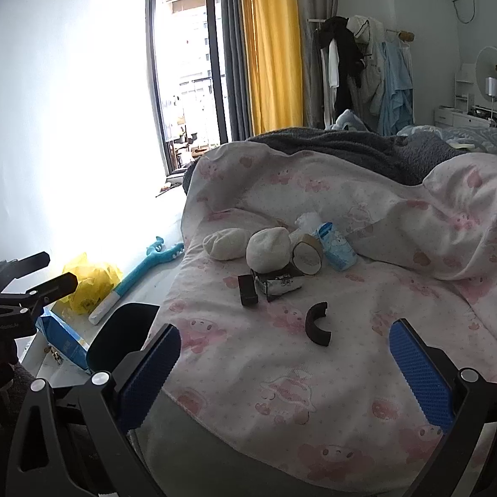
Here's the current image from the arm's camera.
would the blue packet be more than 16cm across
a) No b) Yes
a
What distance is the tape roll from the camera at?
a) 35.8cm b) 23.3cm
a
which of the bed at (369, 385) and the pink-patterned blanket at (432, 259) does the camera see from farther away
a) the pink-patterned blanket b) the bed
a
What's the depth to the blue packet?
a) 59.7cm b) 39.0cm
b
